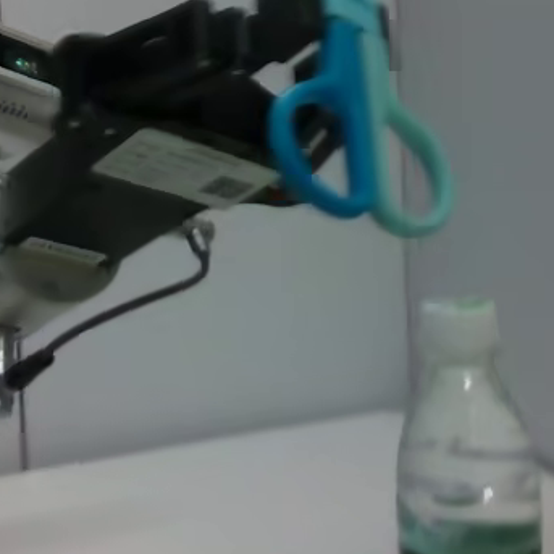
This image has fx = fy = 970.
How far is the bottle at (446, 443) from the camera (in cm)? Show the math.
Physical span ≈ 5.3 cm
Endpoints: (399, 443), (530, 443)
Apparent span = 530 - 399 = 131 px
Depth = focal length * physical span / apparent span = 970 * 5.3 / 131 = 39.2 cm
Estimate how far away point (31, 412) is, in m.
0.818
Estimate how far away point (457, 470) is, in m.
0.390
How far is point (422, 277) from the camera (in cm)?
92.4
